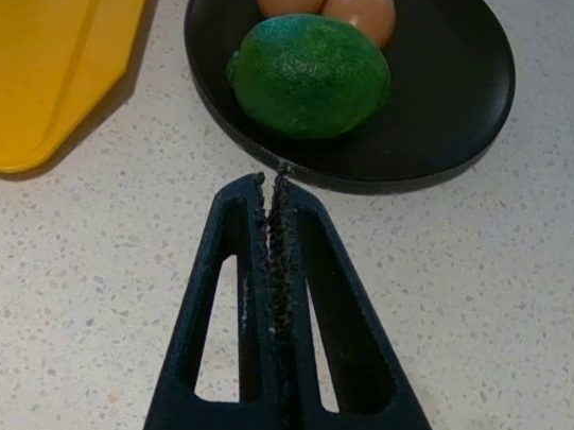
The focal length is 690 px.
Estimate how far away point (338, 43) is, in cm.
34.1
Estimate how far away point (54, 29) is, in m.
0.415
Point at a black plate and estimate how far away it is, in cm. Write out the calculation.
Pixel: (434, 129)
Opposite edges: (188, 7), (507, 113)
Apparent size = √((507 - 188)² + (113 - 7)²) = 336 px
Actual size ≈ 19.9 cm
Distance from the camera = focal length × actual size / apparent size = 690 × 19.9 / 336 = 40.9 cm
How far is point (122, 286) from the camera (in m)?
0.344
